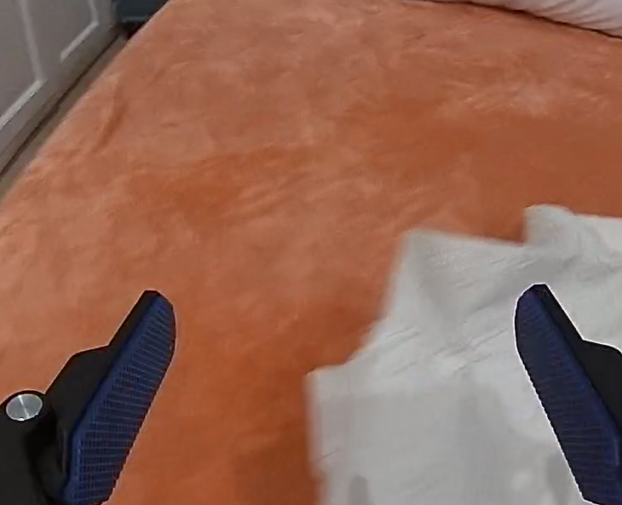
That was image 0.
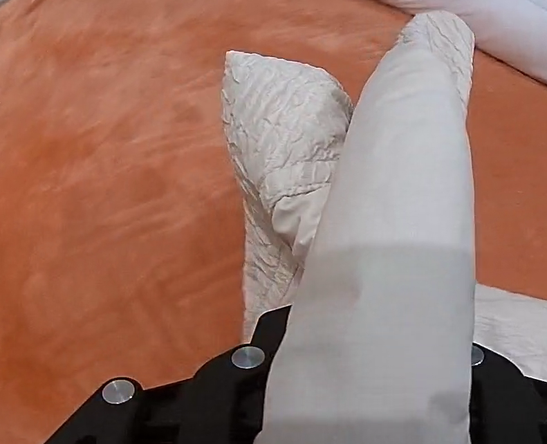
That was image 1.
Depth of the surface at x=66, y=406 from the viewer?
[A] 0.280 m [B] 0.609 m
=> [A] 0.280 m
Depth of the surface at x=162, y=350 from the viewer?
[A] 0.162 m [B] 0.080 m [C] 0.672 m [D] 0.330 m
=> [D] 0.330 m
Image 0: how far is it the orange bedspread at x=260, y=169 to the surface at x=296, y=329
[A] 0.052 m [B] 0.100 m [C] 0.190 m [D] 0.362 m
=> [C] 0.190 m
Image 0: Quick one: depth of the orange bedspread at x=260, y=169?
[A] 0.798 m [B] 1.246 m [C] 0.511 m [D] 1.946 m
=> [C] 0.511 m
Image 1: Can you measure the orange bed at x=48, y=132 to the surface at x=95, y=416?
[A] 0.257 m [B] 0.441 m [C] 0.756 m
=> [B] 0.441 m
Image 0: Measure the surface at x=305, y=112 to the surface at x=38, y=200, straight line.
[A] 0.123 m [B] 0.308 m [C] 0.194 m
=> [B] 0.308 m
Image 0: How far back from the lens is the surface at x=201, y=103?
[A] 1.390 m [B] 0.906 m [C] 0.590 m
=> [C] 0.590 m
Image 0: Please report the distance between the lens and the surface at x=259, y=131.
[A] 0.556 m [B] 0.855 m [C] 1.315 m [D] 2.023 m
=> [A] 0.556 m
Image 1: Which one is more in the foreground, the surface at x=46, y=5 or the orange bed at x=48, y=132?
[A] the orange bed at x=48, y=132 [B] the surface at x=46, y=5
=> [A] the orange bed at x=48, y=132
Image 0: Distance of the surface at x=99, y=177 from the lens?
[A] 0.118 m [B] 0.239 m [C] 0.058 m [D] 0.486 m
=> [D] 0.486 m
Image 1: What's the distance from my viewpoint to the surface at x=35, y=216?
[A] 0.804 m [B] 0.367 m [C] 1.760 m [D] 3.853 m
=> [B] 0.367 m
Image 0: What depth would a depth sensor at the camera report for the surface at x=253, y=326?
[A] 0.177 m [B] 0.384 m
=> [B] 0.384 m
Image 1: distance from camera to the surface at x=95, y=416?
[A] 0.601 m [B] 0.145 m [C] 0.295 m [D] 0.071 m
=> [D] 0.071 m
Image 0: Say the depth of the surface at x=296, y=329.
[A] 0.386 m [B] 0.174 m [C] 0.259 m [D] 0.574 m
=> [A] 0.386 m
